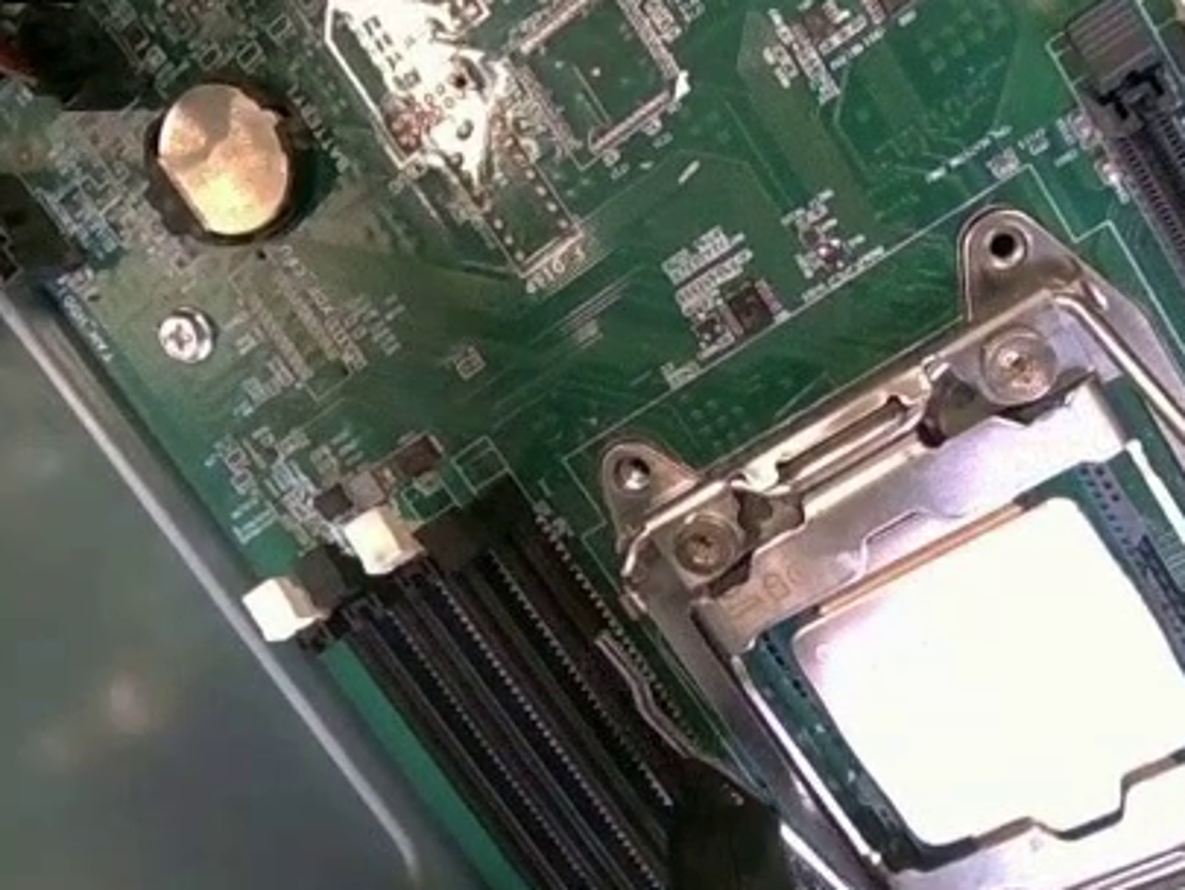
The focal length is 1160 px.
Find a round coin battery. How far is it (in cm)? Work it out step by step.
Pixel: (232, 159)
Endpoints: (184, 95), (280, 224)
Apparent span = √((280 − 184)² + (224 − 95)²) = 161 px
Real span ≈ 2.1 cm
Depth = focal length × real span / apparent span = 1160 × 2.1 / 161 = 15.1 cm
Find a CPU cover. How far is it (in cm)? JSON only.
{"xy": [861, 466], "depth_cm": 14.5}
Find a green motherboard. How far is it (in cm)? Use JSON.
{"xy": [656, 121], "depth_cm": 14.3}
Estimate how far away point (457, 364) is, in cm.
16.1
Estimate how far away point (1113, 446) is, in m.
0.14
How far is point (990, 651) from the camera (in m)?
0.15
